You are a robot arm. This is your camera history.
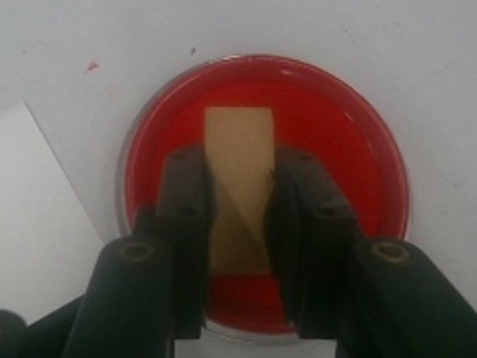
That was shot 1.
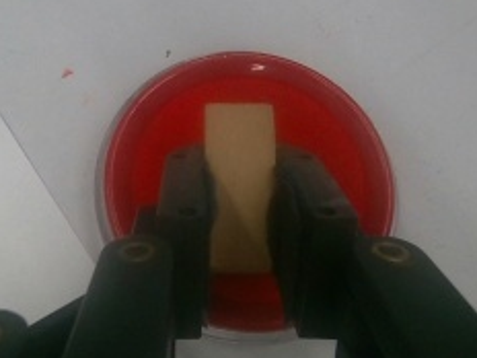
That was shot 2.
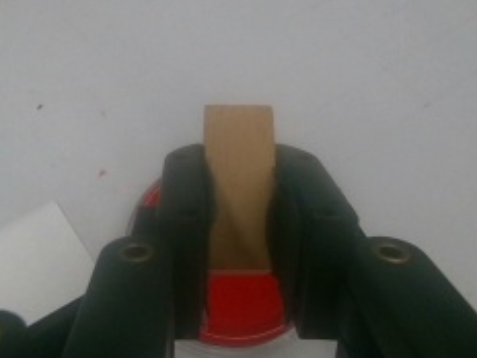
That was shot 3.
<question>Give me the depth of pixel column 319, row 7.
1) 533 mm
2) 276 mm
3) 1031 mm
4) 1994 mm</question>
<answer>2</answer>
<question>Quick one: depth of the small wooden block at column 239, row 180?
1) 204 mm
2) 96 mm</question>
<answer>2</answer>
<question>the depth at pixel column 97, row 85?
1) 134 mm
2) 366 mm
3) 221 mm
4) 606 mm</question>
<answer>3</answer>
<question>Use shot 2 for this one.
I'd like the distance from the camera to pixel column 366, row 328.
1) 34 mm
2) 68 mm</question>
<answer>2</answer>
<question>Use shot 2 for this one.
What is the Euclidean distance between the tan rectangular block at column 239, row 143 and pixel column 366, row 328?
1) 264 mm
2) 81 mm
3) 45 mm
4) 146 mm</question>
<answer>3</answer>
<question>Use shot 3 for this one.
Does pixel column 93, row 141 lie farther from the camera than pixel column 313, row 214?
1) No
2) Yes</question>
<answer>2</answer>
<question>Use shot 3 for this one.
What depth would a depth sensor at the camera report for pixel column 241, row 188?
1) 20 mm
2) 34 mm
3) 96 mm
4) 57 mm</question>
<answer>3</answer>
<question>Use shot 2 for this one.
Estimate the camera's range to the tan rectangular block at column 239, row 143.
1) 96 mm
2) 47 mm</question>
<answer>1</answer>
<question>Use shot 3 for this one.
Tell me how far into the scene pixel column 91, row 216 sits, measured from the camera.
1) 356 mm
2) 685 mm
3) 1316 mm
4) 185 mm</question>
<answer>4</answer>
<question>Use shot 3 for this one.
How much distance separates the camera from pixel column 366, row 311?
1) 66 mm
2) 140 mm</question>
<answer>1</answer>
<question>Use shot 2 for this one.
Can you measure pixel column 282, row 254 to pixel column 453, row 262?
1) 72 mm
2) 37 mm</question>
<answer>1</answer>
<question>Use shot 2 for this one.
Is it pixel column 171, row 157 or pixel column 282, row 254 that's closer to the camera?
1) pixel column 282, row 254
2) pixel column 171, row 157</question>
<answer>1</answer>
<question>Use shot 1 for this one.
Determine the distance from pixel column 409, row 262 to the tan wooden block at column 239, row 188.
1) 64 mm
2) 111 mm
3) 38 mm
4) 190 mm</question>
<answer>3</answer>
